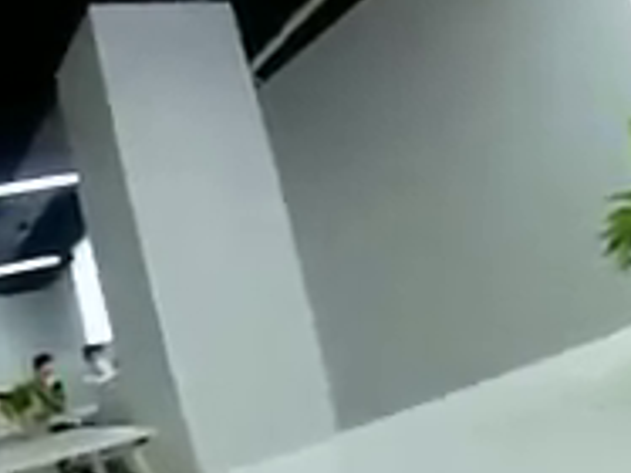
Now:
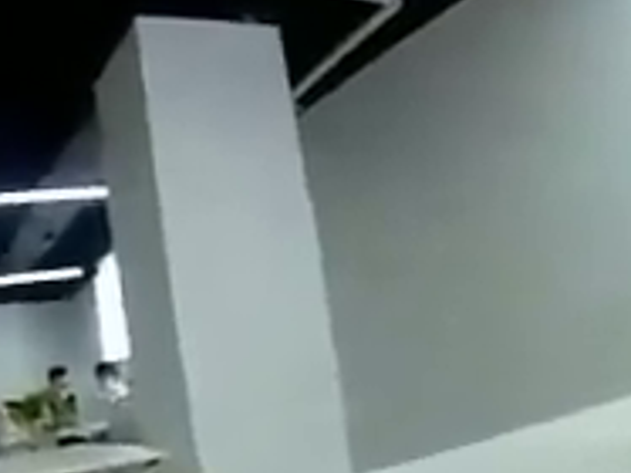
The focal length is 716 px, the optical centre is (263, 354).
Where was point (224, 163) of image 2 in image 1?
[188, 142]
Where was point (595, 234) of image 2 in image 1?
[558, 183]
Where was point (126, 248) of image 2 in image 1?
[99, 232]
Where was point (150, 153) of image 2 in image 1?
[114, 137]
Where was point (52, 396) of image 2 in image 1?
[39, 385]
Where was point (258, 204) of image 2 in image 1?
[224, 179]
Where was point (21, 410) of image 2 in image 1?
[11, 401]
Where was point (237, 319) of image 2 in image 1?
[214, 293]
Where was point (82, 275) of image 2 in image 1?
[59, 262]
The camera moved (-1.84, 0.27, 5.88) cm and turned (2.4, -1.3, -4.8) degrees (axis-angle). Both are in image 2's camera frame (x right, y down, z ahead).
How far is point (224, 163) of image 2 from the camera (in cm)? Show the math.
Match in image 1: (188, 142)
Lens distortion: too large to triangulate
Depth ~ 298.7 cm
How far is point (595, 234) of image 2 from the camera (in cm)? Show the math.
Match in image 1: (558, 183)
Lens distortion: too large to triangulate
Depth ~ 252.6 cm
